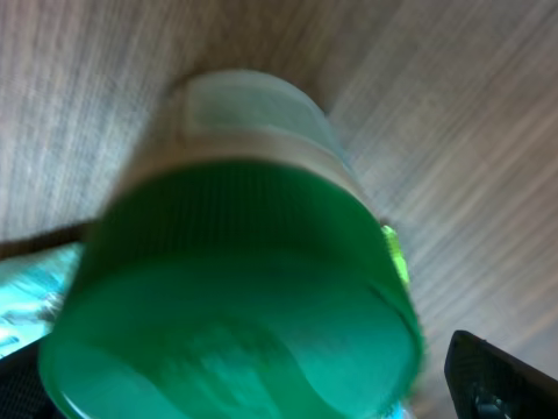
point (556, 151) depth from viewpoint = 144 mm
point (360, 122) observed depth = 131 mm
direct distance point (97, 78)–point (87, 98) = 8 mm
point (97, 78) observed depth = 115 mm
